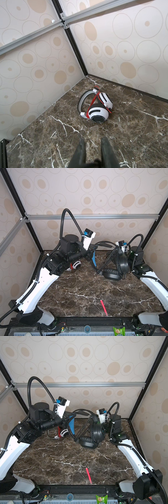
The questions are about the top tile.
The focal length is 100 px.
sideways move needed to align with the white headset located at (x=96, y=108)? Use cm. 1.6 right
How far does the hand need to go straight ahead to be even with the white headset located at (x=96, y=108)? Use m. 0.301
